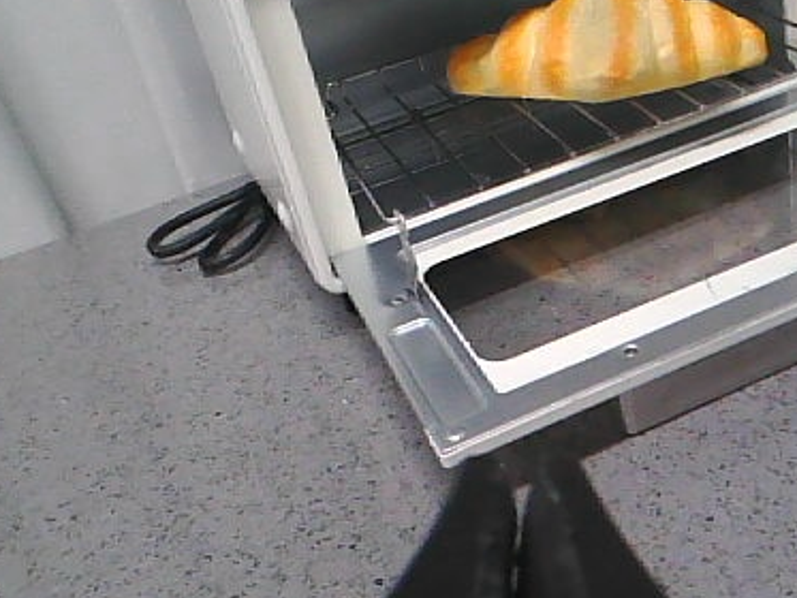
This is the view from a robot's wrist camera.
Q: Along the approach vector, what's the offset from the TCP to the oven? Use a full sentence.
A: Counting only the direction the gripper points, the oven is ahead of the jaw tips by 0.397 m.
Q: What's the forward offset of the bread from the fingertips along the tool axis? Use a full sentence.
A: To be level with the bread, the gripper must still advance 0.387 m.
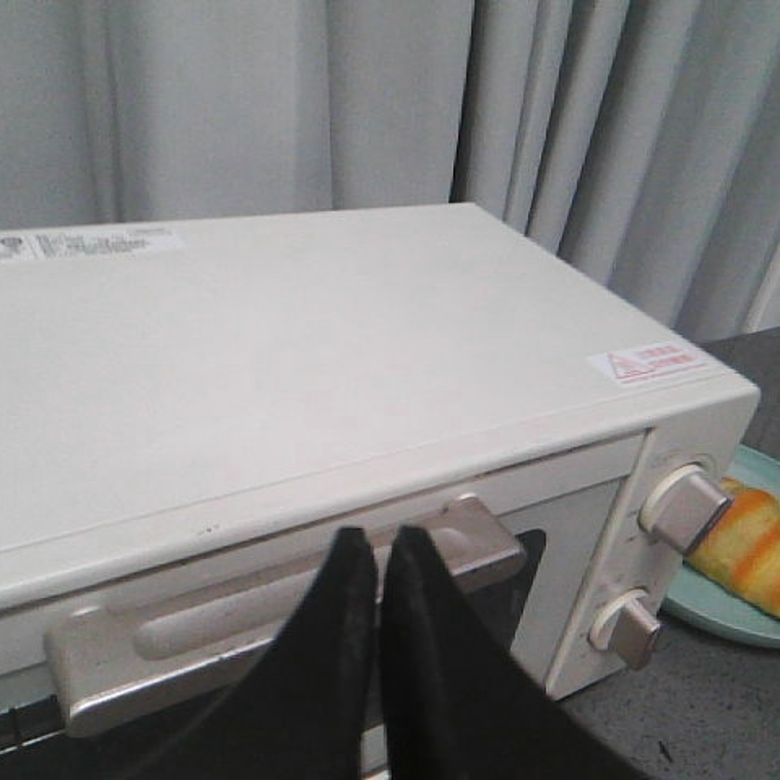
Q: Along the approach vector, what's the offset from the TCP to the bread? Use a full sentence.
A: Counting only the direction the gripper points, the bread is ahead of the jaw tips by 0.318 m.
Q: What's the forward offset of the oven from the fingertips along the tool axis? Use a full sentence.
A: To be level with the oven, the gripper must still advance 0.119 m.
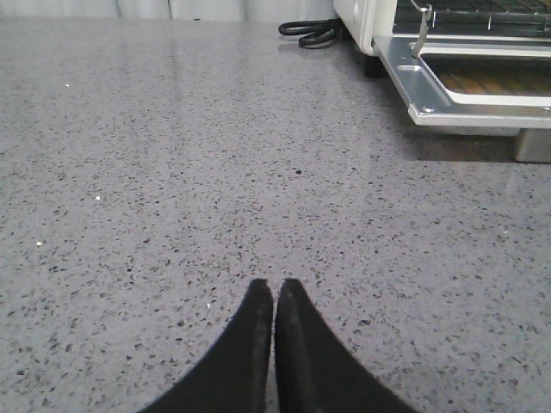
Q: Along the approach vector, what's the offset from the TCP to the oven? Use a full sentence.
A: Counting only the direction the gripper points, the oven is ahead of the jaw tips by 0.282 m.
